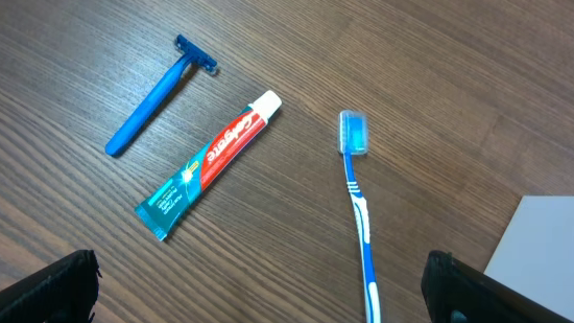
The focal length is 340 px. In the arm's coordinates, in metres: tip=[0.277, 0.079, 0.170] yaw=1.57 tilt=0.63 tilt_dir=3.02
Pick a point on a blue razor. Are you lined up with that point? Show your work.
Blue razor: pixel (195, 56)
Going straight down, the gripper lands at: (240, 225)
Offset right in the image ≈ -0.041 m
Offset up in the image ≈ 0.137 m
Image right, in the arm's axes = (cos(yaw), sin(yaw)) = (cos(1.57), sin(1.57)) = (0.001, 1.000)
Image up, in the arm's axes = (-sin(yaw), cos(yaw)) = (-1.000, 0.001)
Move = offset right · image right + offset up · image up = -0.041 · (0.001, 1.000) + 0.137 · (-1.000, 0.001) = (-0.137, -0.041) m
Target = tip + move = (0.277, 0.079) + (-0.137, -0.041) = (0.140, 0.038) m
Length of the move = √((-0.137)² + (-0.041)²) = 0.143 m
Lined up (within 0.02 m)? 0.143 ≥ 0.02, so no
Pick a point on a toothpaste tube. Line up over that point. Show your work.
Toothpaste tube: pixel (161, 210)
Going straight down, the gripper lands at: (240, 225)
Offset right in the image ≈ -0.062 m
Offset up in the image ≈ 0.011 m
Image right, in the arm's axes = (cos(yaw), sin(yaw)) = (cos(1.57), sin(1.57)) = (0.001, 1.000)
Image up, in the arm's axes = (-sin(yaw), cos(yaw)) = (-1.000, 0.001)
Move = offset right · image right + offset up · image up = -0.062 · (0.001, 1.000) + 0.011 · (-1.000, 0.001) = (-0.011, -0.062) m
Target = tip + move = (0.277, 0.079) + (-0.011, -0.062) = (0.266, 0.017) m
Length of the move = √((-0.011)² + (-0.062)²) = 0.063 m
Lined up before the move (within 0.02 m)? 0.063 ≥ 0.02, so no
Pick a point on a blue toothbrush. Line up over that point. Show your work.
Blue toothbrush: pixel (353, 131)
Going straight down, the gripper lands at: (240, 225)
Offset right in the image ≈ 0.092 m
Offset up in the image ≈ 0.079 m
Image right, in the arm's axes = (cos(yaw), sin(yaw)) = (cos(1.57), sin(1.57)) = (0.001, 1.000)
Image up, in the arm's axes = (-sin(yaw), cos(yaw)) = (-1.000, 0.001)
Move = offset right · image right + offset up · image up = 0.092 · (0.001, 1.000) + 0.079 · (-1.000, 0.001) = (-0.079, 0.092) m
Target = tip + move = (0.277, 0.079) + (-0.079, 0.092) = (0.198, 0.171) m
Length of the move = √((-0.079)² + 0.092²) = 0.121 m
Lined up before the move (within 0.02 m)? 0.121 ≥ 0.02, so no
